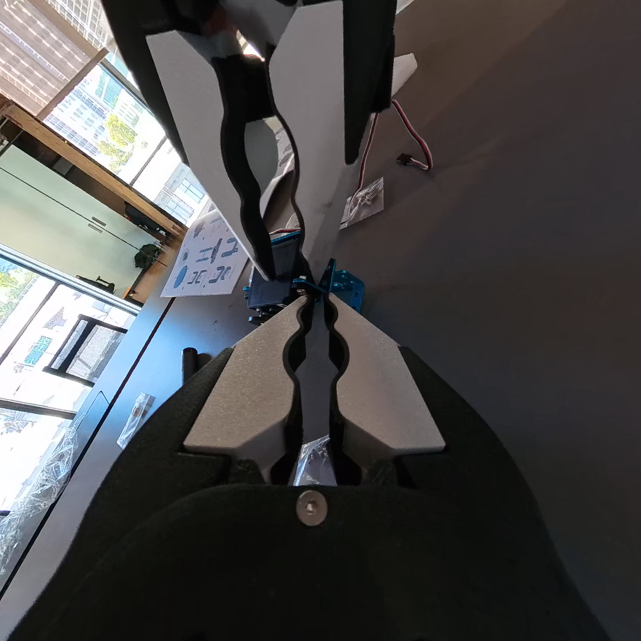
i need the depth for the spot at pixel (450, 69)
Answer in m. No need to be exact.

Roughly 0.25 m.

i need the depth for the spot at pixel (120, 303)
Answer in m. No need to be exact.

Roughly 2.56 m.

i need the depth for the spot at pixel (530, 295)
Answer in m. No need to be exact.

Roughly 0.12 m.

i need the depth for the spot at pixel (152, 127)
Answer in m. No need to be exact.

Roughly 3.13 m.

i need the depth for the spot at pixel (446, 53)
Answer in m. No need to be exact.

Roughly 0.27 m.

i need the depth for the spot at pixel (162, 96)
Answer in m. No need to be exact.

Roughly 0.10 m.

